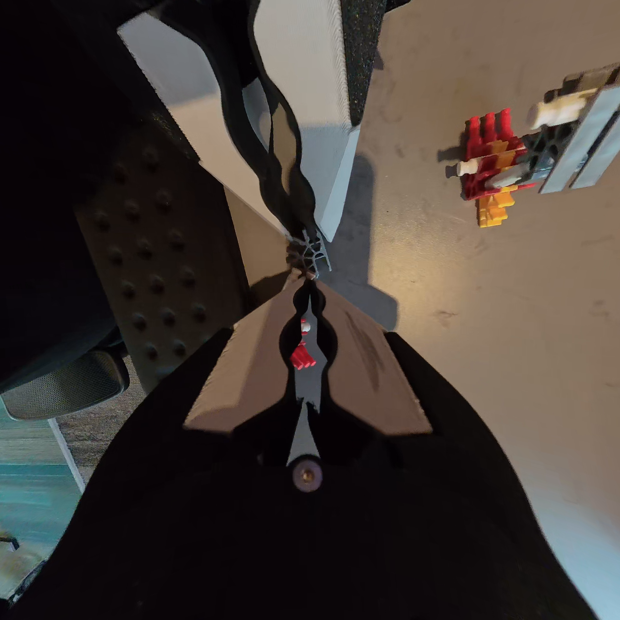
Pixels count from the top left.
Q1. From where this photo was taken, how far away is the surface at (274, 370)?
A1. around 8.0 centimetres

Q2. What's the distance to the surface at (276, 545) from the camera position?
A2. around 4.3 centimetres

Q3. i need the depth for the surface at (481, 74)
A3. around 12.2 centimetres

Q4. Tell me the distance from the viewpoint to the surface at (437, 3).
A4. around 11.9 centimetres

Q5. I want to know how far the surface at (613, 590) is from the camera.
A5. around 17.2 centimetres

